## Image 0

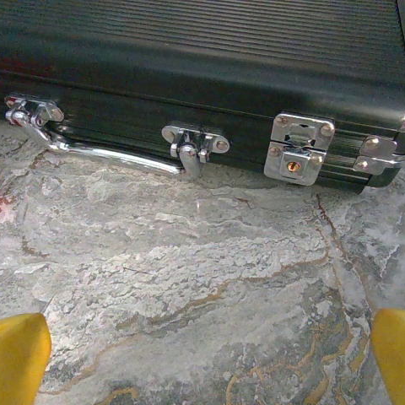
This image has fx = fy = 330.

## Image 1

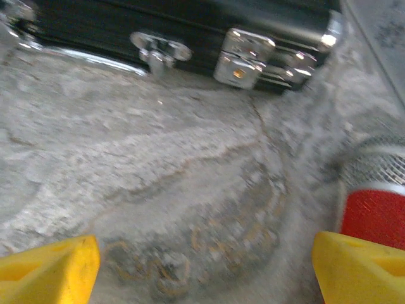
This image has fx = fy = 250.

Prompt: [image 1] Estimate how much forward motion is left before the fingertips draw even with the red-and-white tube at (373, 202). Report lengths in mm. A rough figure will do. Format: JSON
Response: {"estimate_mm": 36}

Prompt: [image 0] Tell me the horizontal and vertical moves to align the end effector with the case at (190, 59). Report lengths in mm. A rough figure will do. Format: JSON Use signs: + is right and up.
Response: {"right_mm": -9, "up_mm": 67}

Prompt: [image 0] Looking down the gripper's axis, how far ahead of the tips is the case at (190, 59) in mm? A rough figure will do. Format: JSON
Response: {"estimate_mm": 90}

